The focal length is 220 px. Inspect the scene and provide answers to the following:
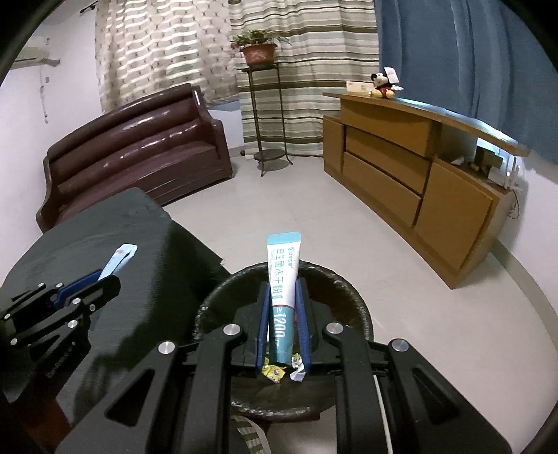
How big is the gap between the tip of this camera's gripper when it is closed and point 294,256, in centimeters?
2.5

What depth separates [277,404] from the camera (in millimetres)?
186

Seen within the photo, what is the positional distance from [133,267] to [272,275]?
201 millimetres

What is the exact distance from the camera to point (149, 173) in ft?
4.421

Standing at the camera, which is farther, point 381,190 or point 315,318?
point 381,190

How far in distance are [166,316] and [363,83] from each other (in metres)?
1.418

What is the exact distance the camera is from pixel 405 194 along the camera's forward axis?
2.902 feet

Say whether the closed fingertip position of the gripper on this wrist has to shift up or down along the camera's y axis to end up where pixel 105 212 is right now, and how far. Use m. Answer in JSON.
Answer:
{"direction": "up", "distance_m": 0.094}

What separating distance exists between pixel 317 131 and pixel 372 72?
30.21 inches

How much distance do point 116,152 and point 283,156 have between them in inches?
64.36

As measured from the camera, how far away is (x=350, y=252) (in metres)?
0.988

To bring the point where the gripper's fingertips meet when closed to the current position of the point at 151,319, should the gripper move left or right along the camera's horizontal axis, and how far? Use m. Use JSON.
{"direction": "left", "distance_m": 0.129}

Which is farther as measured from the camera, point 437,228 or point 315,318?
point 437,228

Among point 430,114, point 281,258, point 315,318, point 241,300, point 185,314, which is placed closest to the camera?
point 315,318

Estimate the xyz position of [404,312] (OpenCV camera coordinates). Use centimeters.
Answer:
(47.4, 29.5, 70.2)

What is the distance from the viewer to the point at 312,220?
3.954ft

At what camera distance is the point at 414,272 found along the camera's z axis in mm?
835

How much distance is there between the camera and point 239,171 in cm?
185.7

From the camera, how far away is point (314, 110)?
1.643m

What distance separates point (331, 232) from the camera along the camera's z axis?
1117mm

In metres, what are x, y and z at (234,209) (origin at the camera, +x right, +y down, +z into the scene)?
(-0.317, -0.176, 1.383)

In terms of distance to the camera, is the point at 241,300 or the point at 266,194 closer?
the point at 241,300

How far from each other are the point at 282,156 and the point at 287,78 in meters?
0.745

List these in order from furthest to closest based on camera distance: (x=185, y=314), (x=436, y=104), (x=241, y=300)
(x=436, y=104) > (x=241, y=300) > (x=185, y=314)

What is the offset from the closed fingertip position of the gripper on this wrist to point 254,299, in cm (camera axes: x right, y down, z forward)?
(-4.9, 6.9, 21.6)

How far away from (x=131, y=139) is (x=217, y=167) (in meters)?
0.971

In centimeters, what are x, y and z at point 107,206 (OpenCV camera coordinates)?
(-46.1, -7.8, 41.8)
